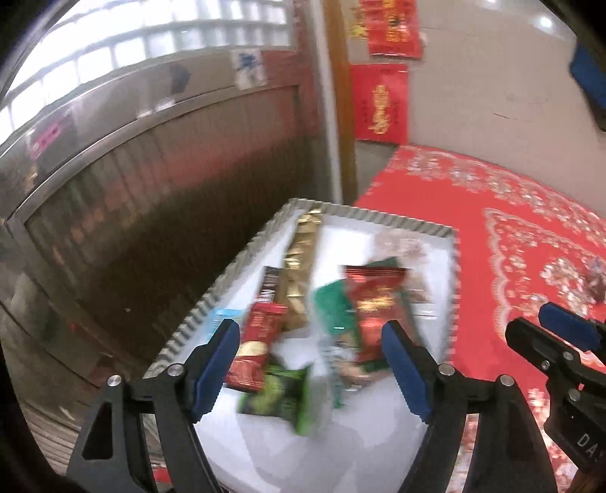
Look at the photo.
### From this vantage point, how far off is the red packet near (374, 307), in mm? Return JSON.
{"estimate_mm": 166}

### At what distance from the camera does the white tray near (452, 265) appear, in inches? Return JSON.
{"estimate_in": 8.4}

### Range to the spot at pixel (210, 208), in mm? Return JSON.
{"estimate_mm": 375}

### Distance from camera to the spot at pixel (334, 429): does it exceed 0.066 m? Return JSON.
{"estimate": true}

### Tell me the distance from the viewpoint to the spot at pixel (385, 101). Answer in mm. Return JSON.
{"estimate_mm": 537}

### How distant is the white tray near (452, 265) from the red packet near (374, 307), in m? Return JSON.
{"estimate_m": 0.117}

